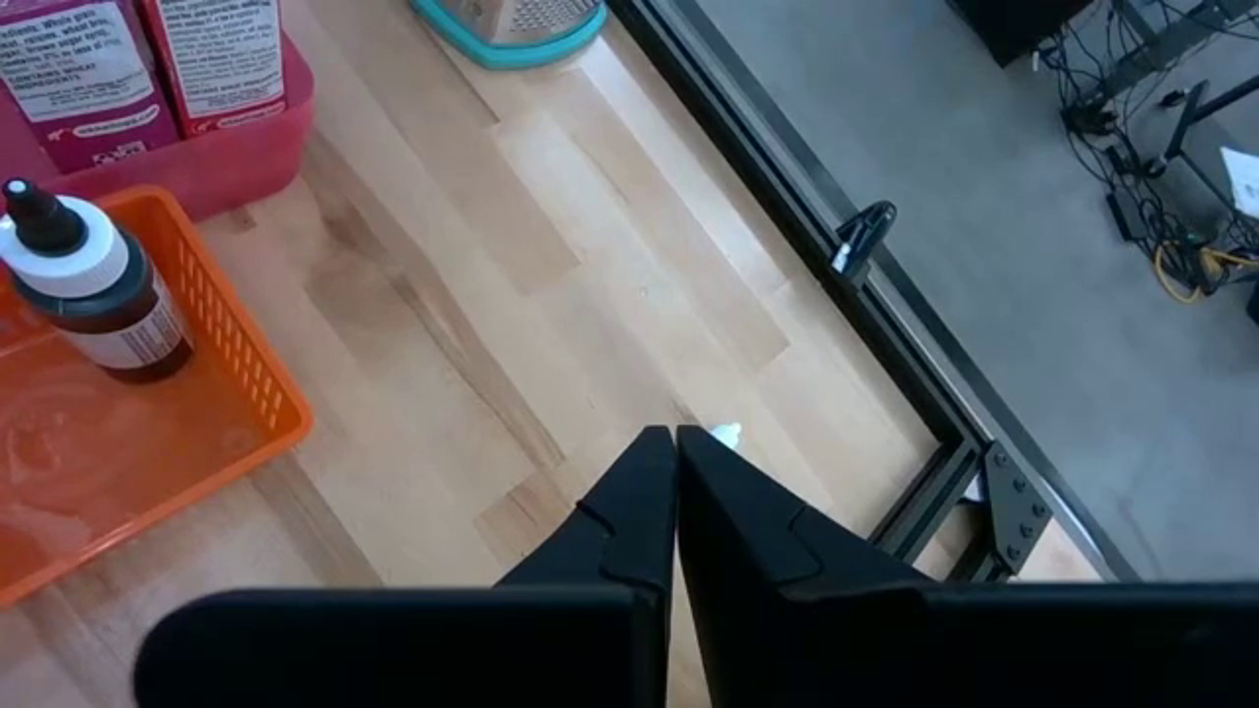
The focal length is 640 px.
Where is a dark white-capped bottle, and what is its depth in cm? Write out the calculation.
Pixel: (89, 284)
Edges: (50, 321), (128, 235)
Apparent size = √((128 − 50)² + (321 − 235)²) = 116 px
True size ≈ 3.5 cm
Distance from the camera = focal length × true size / apparent size = 640 × 3.5 / 116 = 19.3 cm
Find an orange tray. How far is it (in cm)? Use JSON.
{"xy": [124, 451], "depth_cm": 25.2}
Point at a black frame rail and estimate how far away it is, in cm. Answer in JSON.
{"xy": [772, 158], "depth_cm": 42.8}
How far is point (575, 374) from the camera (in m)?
0.34
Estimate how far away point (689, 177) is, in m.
0.41
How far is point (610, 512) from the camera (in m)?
0.07
